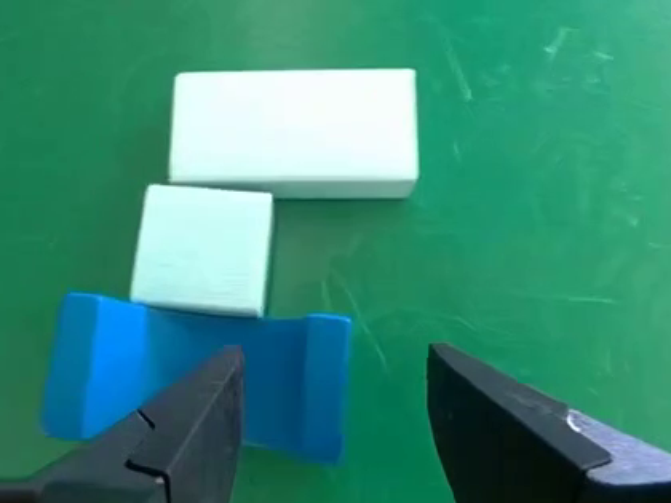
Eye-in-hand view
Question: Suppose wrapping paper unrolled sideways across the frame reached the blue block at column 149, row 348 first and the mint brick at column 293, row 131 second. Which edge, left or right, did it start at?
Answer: left

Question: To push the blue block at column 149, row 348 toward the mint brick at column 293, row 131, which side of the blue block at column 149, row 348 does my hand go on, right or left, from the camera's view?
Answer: left

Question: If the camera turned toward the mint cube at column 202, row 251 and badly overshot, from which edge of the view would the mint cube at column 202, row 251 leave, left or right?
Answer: right

